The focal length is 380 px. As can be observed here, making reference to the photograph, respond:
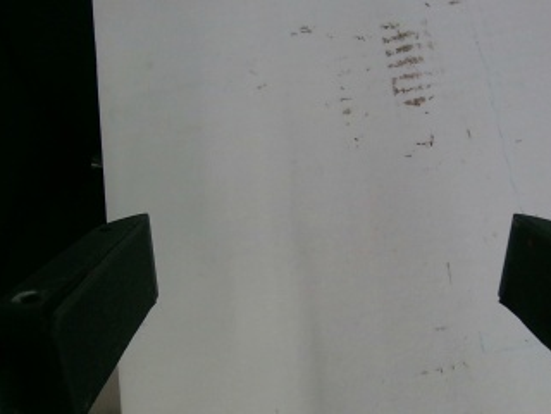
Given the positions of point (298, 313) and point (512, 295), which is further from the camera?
point (298, 313)

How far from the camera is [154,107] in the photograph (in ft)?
0.941

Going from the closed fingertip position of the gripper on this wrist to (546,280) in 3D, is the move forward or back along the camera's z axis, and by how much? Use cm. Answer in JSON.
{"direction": "back", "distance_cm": 3.4}

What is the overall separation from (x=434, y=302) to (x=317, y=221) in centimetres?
10.1

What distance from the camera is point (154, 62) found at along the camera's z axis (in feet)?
0.958

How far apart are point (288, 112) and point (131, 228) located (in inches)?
8.48

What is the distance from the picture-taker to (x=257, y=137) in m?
0.282

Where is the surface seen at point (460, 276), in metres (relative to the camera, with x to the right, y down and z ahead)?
(0.134, 0.051, 0.264)

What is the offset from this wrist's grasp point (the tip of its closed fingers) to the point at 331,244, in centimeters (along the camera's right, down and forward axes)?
(2.6, 2.0, 15.7)

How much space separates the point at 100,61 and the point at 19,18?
8.38 inches

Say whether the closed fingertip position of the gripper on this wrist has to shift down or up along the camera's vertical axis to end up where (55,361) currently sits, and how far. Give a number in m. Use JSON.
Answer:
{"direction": "down", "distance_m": 0.018}

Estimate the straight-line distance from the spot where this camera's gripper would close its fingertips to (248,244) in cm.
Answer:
16.3

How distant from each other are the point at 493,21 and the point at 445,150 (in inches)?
4.72

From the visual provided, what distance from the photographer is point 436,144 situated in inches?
10.99

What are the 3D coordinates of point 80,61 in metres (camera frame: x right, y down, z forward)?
(-0.222, -0.166, 0.435)

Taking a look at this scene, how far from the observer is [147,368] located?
258 millimetres

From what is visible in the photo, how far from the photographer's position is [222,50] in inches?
11.52

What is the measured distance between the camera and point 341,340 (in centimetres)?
25.8

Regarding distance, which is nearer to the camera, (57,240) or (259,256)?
(259,256)

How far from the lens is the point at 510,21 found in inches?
11.58

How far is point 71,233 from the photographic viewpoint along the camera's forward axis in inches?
15.57

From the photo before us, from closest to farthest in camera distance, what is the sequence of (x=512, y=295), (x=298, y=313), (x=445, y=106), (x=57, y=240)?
(x=512, y=295) < (x=298, y=313) < (x=445, y=106) < (x=57, y=240)

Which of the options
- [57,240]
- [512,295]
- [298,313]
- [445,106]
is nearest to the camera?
[512,295]

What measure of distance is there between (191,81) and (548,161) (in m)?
0.280

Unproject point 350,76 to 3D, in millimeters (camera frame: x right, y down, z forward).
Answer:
(58, -101, 288)

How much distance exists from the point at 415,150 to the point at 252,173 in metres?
0.125
